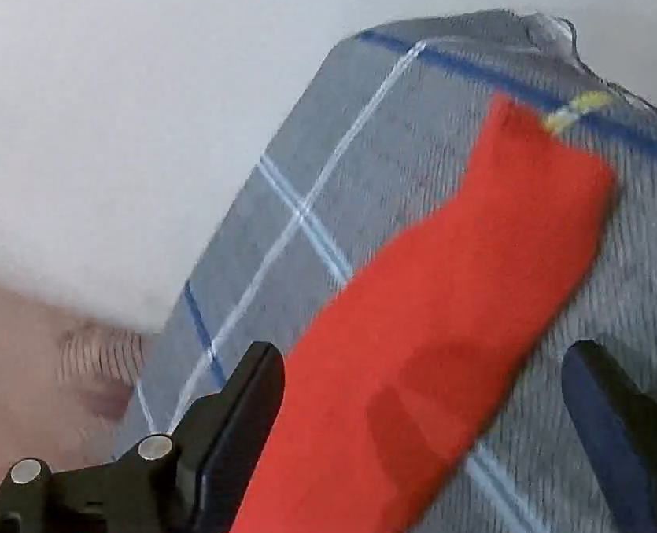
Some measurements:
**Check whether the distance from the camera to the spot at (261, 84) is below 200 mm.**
No.

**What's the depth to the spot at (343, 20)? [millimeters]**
That's 249 mm.

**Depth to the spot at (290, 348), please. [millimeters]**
The depth is 203 mm.

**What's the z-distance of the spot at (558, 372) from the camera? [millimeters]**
105 mm.

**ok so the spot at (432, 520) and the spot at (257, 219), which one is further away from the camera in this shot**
Probably the spot at (257, 219).

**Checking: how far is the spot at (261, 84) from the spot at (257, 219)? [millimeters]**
The distance is about 77 mm.

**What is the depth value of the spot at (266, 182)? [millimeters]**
It's 272 mm away.

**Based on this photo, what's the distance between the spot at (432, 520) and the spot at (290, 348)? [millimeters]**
Approximately 100 mm.

